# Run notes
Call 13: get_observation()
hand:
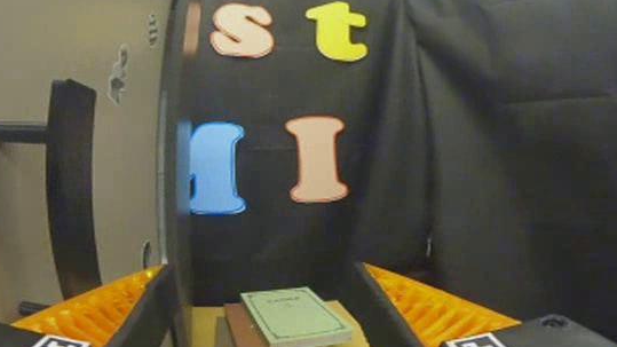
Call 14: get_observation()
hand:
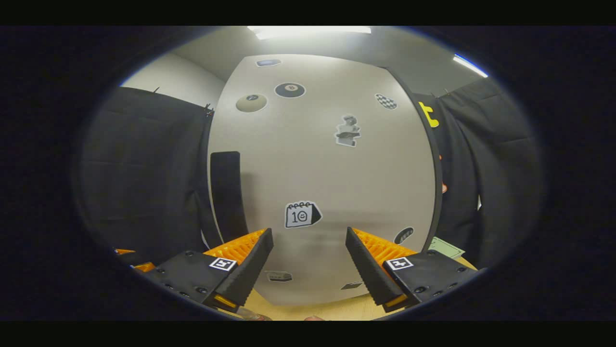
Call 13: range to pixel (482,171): 84.1 centimetres
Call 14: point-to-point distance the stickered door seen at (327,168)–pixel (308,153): 3.1 centimetres
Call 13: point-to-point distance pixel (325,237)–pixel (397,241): 21.3 centimetres
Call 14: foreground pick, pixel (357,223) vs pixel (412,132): Pixel (357,223)
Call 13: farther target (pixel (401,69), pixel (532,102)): Pixel (401,69)
